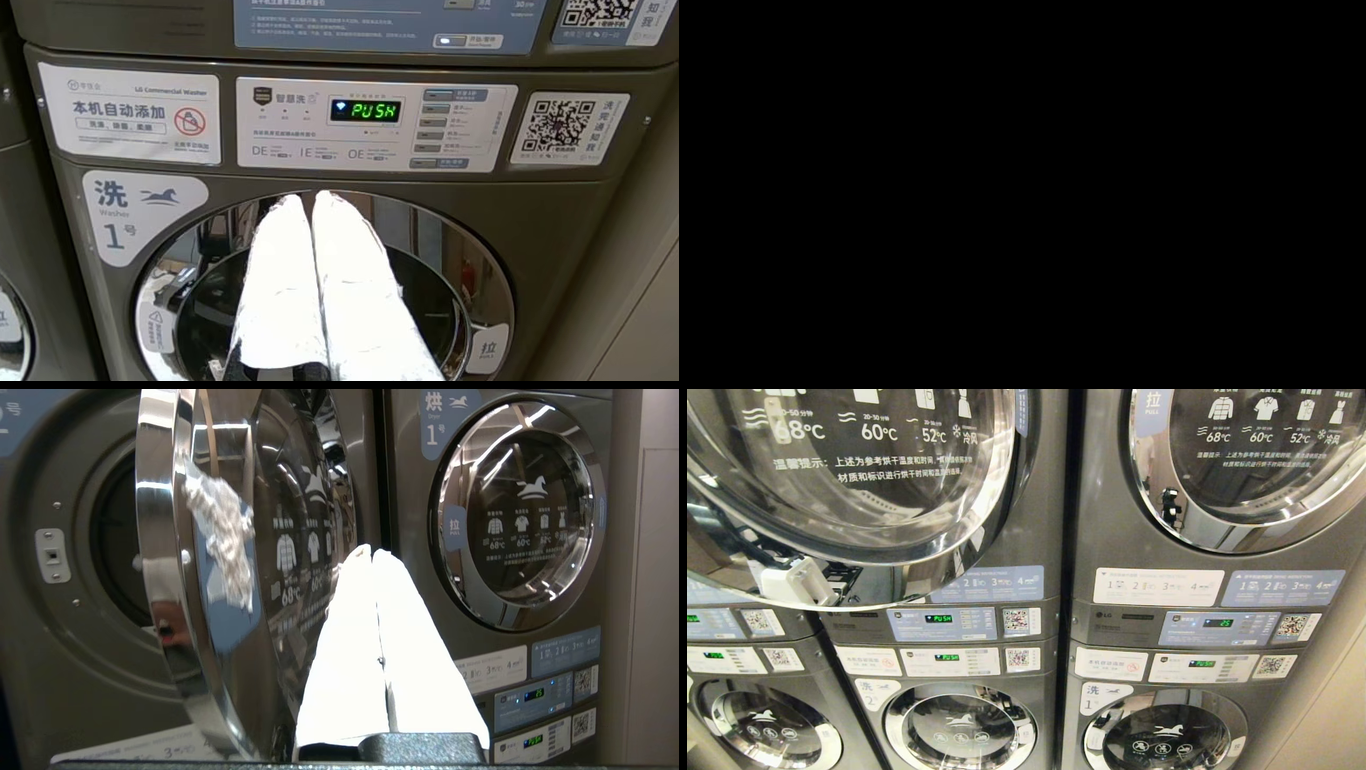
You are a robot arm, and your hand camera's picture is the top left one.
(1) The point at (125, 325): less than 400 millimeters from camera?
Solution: no
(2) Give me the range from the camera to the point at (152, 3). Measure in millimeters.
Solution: It's about 508 millimeters away.
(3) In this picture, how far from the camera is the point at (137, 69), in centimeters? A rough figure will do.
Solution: Somewhere near 54 centimeters.
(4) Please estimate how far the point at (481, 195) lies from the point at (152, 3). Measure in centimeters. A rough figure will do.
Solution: ~40 centimeters
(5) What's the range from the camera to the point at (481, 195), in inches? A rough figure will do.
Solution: Estimated at 26 inches.
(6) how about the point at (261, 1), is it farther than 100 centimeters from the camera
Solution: no
